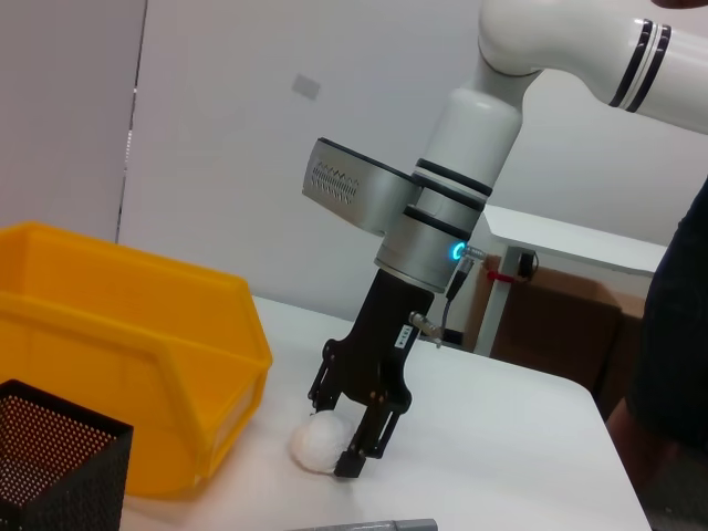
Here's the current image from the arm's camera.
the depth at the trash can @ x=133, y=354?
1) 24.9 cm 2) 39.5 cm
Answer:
2) 39.5 cm
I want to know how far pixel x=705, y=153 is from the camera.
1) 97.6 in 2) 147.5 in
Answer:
1) 97.6 in
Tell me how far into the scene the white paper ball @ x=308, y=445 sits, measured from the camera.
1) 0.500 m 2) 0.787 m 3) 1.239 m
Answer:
1) 0.500 m
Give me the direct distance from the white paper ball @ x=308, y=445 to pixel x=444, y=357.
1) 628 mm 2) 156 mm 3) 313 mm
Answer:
3) 313 mm
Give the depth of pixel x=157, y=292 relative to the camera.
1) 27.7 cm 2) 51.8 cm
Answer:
2) 51.8 cm
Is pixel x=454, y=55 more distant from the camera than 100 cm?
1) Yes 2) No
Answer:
2) No
